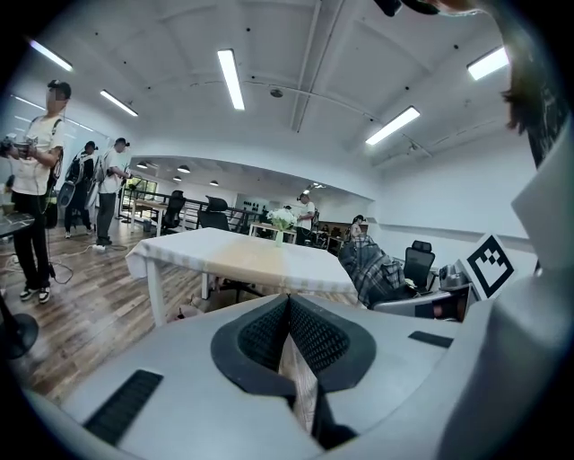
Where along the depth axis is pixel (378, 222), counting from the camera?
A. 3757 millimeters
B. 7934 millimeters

A.

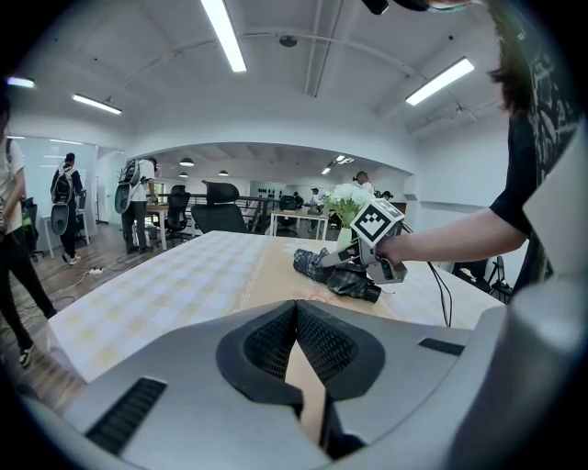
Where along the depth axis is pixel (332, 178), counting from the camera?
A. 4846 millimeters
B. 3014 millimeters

A.

